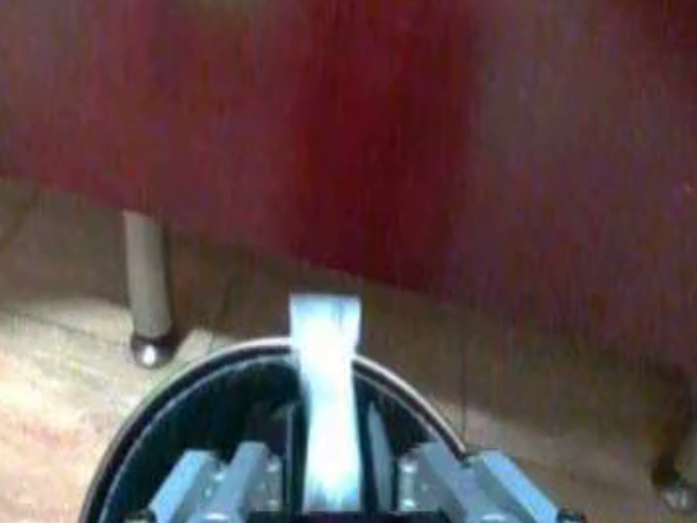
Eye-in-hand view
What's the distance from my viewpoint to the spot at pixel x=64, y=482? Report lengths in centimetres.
61.5

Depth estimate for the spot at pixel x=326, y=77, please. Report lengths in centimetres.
46.6

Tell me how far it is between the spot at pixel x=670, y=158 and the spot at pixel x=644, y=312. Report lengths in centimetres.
10.6

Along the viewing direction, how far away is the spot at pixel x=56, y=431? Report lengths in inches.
25.3

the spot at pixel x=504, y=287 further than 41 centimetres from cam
yes

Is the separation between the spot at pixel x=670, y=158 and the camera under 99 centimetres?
yes

